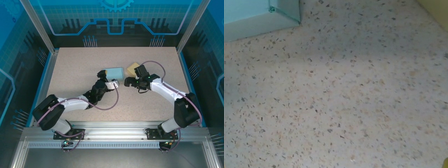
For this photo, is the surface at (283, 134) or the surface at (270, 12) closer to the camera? the surface at (270, 12)
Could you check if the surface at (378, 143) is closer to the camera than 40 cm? yep
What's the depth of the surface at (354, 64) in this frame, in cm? 18.4 cm
